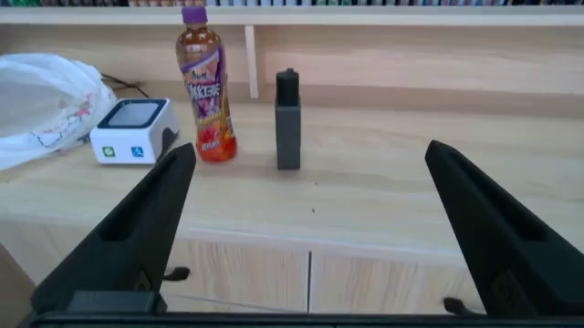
### If you stretched a string from point x=279, y=195 straight to point x=254, y=115, how long would it be (inches)? Tell me briefly.
Straight-line distance, point x=279, y=195 to point x=254, y=115: 10 in.

### Calculate the distance from the drawers near x=246, y=272 to point x=414, y=229. (Unit: inches) Use a full sentence.
The drawers near x=246, y=272 and point x=414, y=229 sit about 9 in from each other.

### Give the depth of the drawers near x=246, y=272 relative to the camera. (Unit: inches) Use a full sentence.
From the viewpoint of this photo, the drawers near x=246, y=272 are 16 in away.

### Which of point x=414, y=229 and point x=279, y=195 is at the greater distance from the camera? Use a full sentence.
When point x=414, y=229 and point x=279, y=195 are compared by camera distance, the farther is point x=279, y=195.

### How far is point x=378, y=89 from me, looking through this camera (inches)? Use a full sentence.
The photo places point x=378, y=89 at a depth of 28 in.

### Does the gap between the lens and point x=254, y=115 exceed 10 in?
yes

### Along the viewing direction, how far away is point x=246, y=176 (inches)? Use a full sentence.
The camera sees point x=246, y=176 at a depth of 18 in.

### Is point x=119, y=302 less than 4.2 in from the camera?
yes

